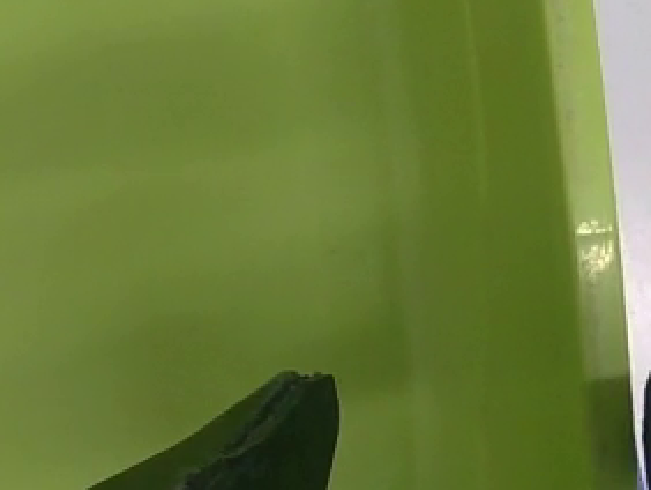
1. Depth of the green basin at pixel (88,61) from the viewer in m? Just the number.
0.227
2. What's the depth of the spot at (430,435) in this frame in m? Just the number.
0.209
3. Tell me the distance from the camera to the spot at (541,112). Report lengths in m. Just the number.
0.161
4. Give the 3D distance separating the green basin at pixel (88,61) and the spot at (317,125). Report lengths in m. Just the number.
0.055
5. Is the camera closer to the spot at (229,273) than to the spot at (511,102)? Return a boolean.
False
